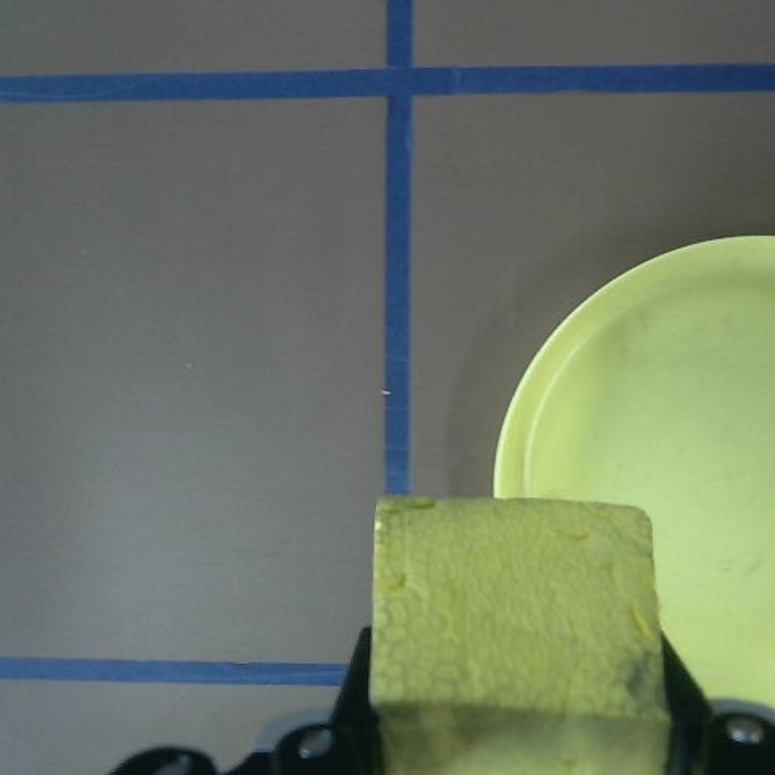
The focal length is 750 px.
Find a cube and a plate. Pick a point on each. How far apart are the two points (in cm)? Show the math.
Cube: pixel (512, 606), depth ~ 13.6 cm
Plate: pixel (738, 469), depth ~ 29.5 cm
Difference in the image plane ~ 10.2 cm
Depth difference = 29.5 - 13.6 = 15.9 cm
Total distance = sqrt(difference in the image plane**2 + depth difference**2) = sqrt(10.2**2 + 15.9**2) = 18.9 cm
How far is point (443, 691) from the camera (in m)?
0.123
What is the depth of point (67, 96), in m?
0.288
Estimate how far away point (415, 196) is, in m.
0.288
